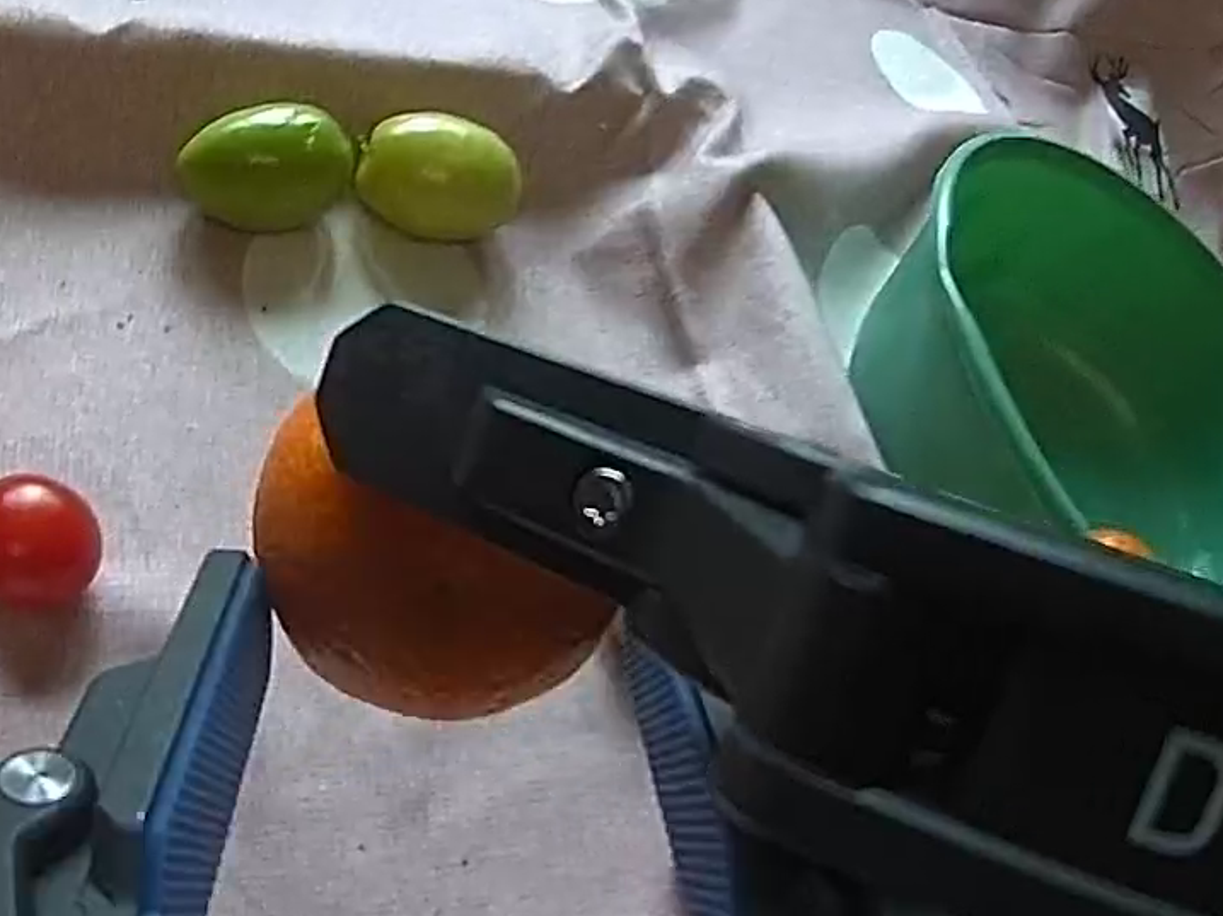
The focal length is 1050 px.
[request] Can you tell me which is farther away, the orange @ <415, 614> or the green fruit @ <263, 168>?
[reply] green fruit
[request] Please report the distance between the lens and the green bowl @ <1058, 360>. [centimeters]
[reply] 35.1
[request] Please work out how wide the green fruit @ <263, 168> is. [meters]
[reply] 0.046
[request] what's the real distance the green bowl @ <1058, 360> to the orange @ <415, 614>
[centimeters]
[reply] 33.6
